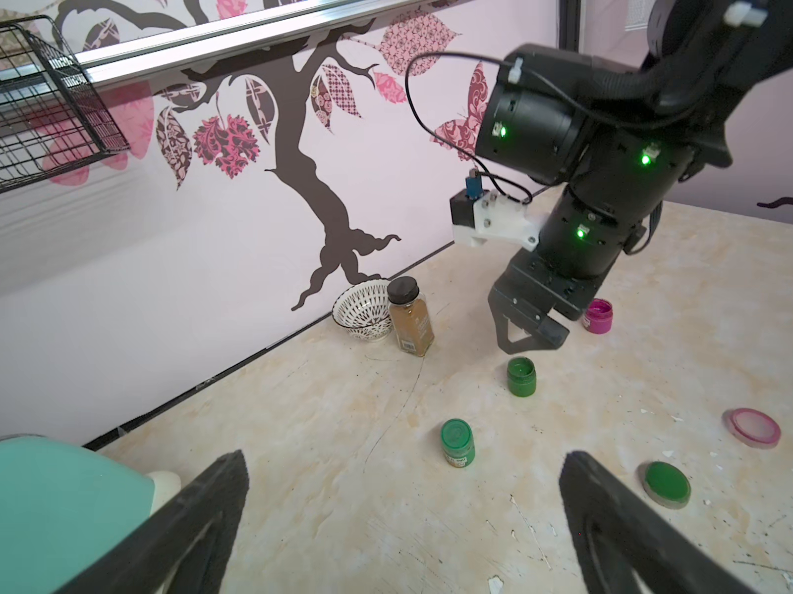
the green paint jar seen at <456, 431> offset from the gripper tips along pointing direction:
18 cm
forward reach from the jaw tips to the lid seen at <403, 287>:
33 cm
the green paint jar seen at <456, 431> side relative to gripper (left/right):
right
